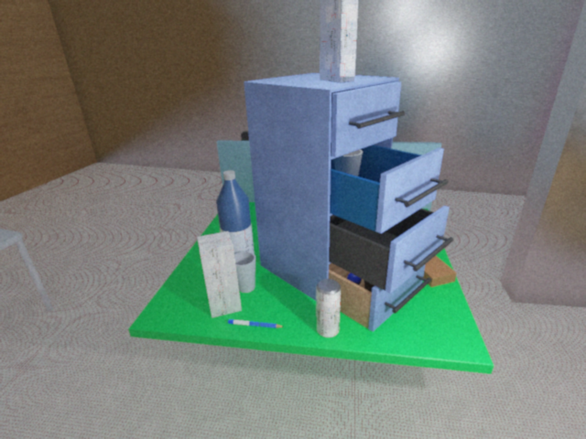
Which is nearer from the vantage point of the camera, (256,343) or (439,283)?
(256,343)

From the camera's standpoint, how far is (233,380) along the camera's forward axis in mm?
1424

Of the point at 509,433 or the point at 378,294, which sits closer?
the point at 378,294

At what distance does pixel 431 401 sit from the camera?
131.8 centimetres

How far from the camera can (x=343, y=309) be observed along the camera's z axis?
2.829 ft

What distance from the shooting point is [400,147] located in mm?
1291

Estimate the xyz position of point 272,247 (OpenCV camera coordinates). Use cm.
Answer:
(-5.8, 7.9, 98.7)

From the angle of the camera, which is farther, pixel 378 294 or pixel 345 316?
pixel 345 316

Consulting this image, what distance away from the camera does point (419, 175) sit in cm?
72.7

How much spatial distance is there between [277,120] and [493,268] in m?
1.818

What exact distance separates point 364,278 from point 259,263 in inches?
16.03

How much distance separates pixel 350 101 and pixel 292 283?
20.33 inches

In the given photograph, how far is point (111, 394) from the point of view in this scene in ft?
4.550

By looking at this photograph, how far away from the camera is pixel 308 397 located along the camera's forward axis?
1.348m

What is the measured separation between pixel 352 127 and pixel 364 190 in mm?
137

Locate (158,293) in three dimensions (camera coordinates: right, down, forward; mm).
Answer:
(-374, 205, 971)

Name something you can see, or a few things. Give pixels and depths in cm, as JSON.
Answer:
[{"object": "box", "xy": [439, 273], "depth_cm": 95.9}, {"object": "can", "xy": [328, 307], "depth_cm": 76.1}, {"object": "bottle", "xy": [234, 214], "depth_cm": 92.3}]

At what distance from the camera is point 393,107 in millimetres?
796
